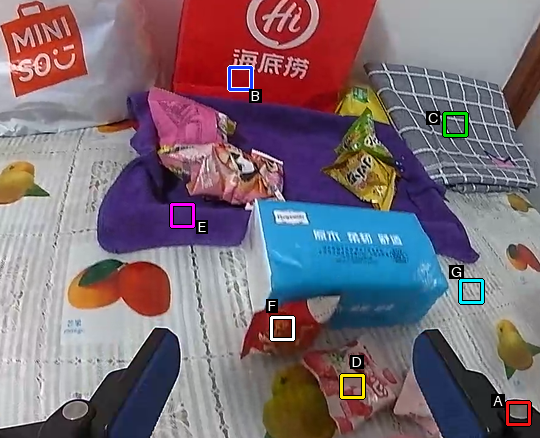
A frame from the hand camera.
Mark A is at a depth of 6 cm.
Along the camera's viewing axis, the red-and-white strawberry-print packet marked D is 23 cm out.
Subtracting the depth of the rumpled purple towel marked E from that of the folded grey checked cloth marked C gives 27 cm.
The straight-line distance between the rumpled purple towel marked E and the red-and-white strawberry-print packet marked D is 18 cm.
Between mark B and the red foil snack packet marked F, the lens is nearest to the red foil snack packet marked F.
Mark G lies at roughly 36 cm from the camera.
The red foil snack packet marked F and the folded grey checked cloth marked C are 51 cm apart.
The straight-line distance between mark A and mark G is 34 cm.
